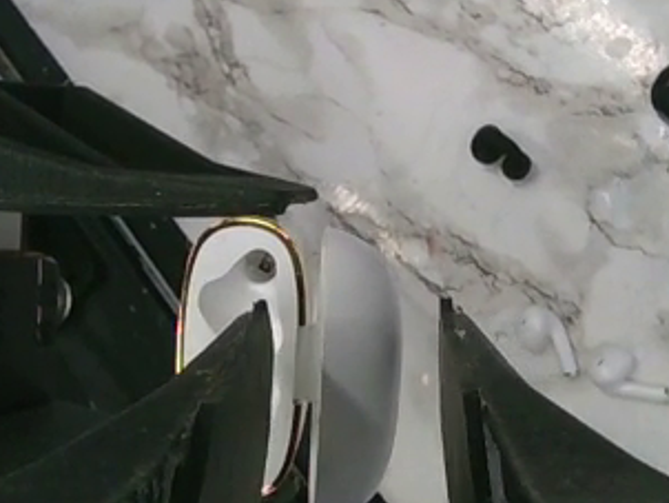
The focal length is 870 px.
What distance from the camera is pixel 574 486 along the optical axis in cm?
7.5

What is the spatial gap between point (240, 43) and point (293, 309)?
0.300 m

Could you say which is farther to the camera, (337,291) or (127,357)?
(127,357)

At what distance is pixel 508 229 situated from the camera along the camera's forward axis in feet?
1.183

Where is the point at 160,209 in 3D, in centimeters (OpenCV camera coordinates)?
(-3.3, -0.8, 16.6)

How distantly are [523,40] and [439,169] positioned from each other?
6.6 cm

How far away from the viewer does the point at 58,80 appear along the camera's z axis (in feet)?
1.617

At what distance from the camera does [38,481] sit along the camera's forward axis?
82 millimetres

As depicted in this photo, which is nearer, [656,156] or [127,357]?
[656,156]

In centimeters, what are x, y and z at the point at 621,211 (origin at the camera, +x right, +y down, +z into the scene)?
(11.4, -1.6, 33.9)

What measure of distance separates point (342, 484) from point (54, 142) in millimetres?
90

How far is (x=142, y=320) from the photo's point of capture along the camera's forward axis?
1.477 ft

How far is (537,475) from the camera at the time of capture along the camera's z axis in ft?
0.258

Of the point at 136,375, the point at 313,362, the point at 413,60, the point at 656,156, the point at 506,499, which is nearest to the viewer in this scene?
the point at 506,499

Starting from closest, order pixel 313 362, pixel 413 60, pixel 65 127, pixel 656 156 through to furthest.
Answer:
1. pixel 313 362
2. pixel 65 127
3. pixel 656 156
4. pixel 413 60

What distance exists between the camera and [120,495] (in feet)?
0.250

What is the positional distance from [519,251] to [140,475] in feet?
0.959

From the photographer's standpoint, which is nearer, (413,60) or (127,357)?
(413,60)

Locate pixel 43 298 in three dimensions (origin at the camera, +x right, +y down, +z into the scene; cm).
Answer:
(-7.3, 1.1, 22.3)

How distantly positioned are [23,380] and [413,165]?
0.690 ft

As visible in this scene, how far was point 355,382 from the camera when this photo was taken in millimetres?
167

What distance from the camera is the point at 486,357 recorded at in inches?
4.64

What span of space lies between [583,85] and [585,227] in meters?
0.059
